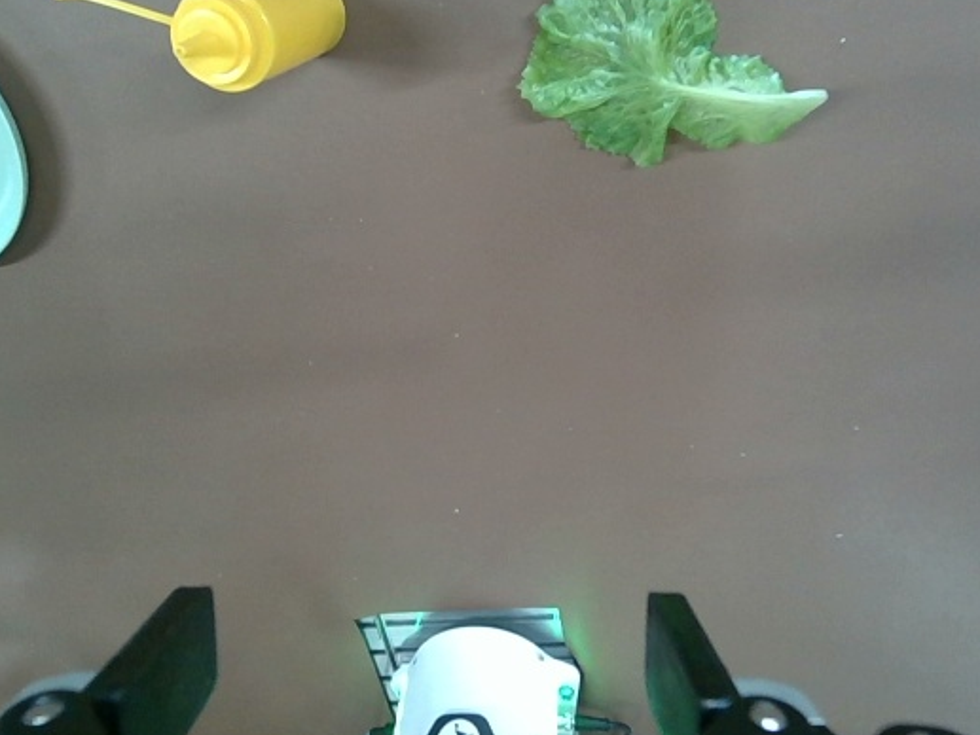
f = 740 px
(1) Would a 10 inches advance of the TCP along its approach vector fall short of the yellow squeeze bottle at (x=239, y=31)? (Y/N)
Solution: N.
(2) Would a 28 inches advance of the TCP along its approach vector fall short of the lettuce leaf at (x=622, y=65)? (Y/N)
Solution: N.
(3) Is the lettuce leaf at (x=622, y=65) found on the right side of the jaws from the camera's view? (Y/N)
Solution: Y.
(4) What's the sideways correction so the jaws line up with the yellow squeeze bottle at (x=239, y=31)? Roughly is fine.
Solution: Left by 0.10 meters.
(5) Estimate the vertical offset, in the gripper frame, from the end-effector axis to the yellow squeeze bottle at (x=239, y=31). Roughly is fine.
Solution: Up by 0.18 meters.
